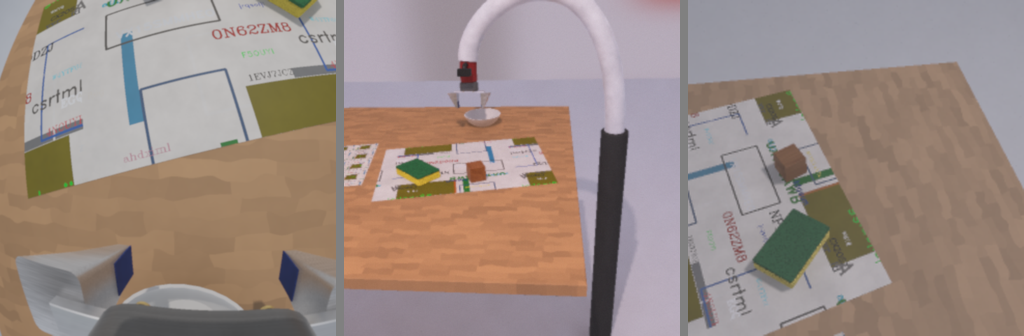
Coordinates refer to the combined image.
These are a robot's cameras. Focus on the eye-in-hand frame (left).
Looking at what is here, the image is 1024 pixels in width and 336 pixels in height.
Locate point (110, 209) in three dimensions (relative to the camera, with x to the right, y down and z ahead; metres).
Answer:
(-0.058, 0.041, 0.219)

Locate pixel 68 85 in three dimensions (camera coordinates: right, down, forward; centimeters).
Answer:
(-12.7, -9.9, 25.2)

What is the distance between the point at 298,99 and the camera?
7.74 inches

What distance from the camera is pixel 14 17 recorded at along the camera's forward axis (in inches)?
67.33

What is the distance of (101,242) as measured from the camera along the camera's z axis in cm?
21.6

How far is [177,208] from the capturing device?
206 mm

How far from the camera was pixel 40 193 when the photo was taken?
0.783 ft

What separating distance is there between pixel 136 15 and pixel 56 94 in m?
0.144

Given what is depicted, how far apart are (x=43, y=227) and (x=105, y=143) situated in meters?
0.125

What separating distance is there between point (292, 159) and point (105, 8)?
31.9cm

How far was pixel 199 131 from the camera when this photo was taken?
0.212m

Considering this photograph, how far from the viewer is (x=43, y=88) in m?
0.261

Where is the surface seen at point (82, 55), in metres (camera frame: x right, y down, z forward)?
(-0.117, -0.142, 0.256)

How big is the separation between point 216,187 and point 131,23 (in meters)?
0.229

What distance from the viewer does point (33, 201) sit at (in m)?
0.240

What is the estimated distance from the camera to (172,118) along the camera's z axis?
21.9cm
